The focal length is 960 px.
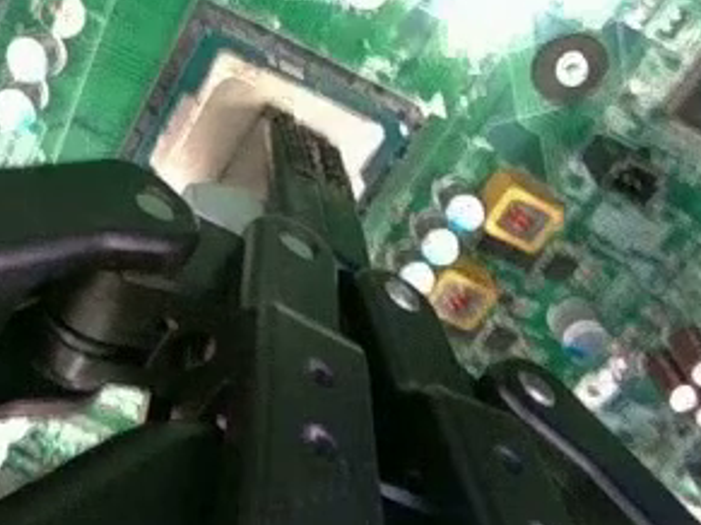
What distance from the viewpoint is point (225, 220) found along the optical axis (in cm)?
13.4

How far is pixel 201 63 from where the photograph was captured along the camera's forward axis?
148 millimetres

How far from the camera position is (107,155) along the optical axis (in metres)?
0.16

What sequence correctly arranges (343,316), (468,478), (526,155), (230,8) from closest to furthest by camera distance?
(468,478) → (343,316) → (230,8) → (526,155)

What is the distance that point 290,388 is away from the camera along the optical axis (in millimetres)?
90

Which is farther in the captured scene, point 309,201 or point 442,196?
point 442,196

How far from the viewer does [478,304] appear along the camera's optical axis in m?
0.17

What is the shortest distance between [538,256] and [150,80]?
3.01 inches

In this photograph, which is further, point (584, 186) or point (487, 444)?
point (584, 186)

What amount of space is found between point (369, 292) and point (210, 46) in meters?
0.05

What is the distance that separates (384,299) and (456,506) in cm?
3.8

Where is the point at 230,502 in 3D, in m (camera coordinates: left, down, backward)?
(0.010, 0.019, -0.077)

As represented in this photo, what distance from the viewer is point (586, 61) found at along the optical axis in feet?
0.52

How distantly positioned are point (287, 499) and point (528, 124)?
4.07 inches

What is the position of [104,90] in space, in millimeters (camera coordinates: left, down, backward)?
(40, -28, -152)

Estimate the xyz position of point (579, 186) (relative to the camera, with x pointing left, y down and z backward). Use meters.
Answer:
(-0.039, -0.013, -0.172)

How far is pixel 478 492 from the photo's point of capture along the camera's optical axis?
92mm

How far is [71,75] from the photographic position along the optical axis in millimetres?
150

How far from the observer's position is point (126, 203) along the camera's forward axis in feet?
0.36

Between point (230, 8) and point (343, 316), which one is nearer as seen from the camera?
point (343, 316)

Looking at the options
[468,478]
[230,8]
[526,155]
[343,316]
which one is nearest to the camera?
[468,478]

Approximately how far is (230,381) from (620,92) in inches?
3.86

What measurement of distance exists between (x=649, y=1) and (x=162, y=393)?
0.327ft
